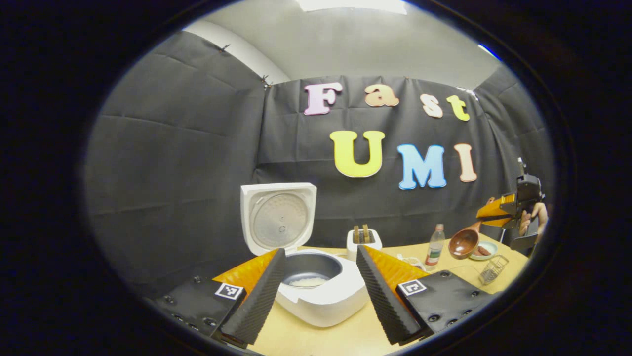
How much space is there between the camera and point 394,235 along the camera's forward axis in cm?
86.8

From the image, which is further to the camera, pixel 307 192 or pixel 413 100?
pixel 413 100

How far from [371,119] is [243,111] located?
0.910m

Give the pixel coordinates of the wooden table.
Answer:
(345,336)

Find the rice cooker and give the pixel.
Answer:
(316,290)

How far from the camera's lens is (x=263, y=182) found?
42.65 inches

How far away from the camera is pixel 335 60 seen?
195.7cm

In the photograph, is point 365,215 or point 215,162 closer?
point 215,162

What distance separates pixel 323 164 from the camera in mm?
995

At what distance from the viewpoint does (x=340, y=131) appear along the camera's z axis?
98.2 centimetres

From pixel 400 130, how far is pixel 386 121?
10.9 cm

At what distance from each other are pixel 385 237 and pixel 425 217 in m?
0.305

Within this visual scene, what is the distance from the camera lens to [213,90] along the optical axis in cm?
66.5

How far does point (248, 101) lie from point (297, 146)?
1.947ft

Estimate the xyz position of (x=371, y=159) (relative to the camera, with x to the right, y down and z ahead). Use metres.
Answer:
(0.332, -0.136, 0.915)

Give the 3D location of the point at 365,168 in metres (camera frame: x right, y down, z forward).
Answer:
(0.294, -0.078, 0.920)

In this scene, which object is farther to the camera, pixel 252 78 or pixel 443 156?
pixel 252 78

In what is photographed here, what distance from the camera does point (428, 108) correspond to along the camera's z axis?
809mm

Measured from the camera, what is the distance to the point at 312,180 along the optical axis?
100.3 centimetres
